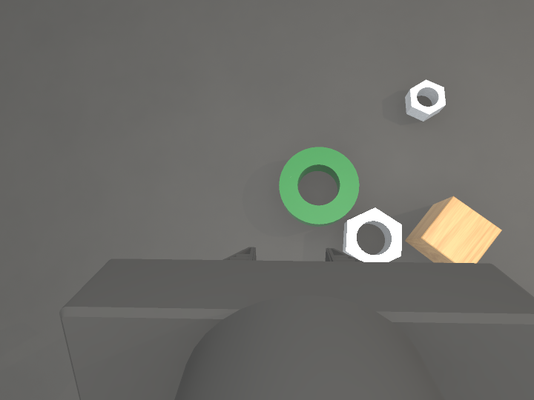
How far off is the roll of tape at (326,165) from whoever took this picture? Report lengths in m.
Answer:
0.252
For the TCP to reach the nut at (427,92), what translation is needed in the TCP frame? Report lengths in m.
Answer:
0.114 to the right; 0.081 up; 0.129 forward
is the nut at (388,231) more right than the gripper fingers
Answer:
yes
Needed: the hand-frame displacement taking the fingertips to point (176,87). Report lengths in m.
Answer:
0.099 to the left; 0.085 up; 0.160 forward
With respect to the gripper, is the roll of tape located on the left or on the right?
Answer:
right
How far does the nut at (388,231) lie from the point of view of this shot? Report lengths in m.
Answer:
0.241
